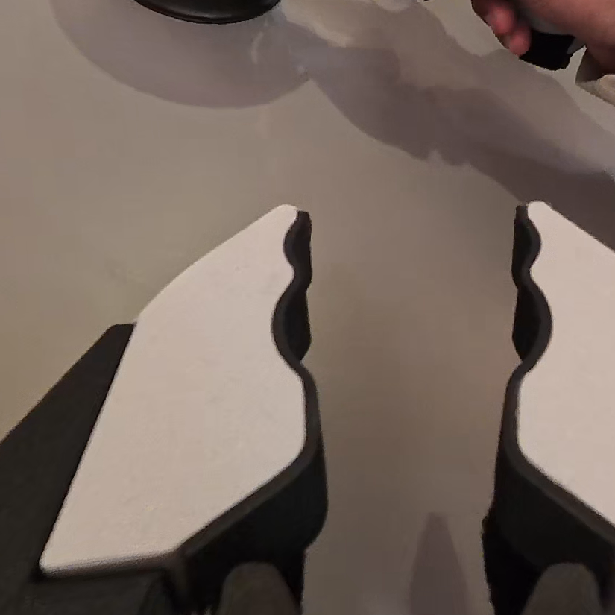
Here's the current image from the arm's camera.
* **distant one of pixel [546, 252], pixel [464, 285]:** pixel [464, 285]
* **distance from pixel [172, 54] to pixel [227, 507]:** 26 centimeters
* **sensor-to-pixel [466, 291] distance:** 26 centimeters
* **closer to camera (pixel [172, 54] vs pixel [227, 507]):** pixel [227, 507]
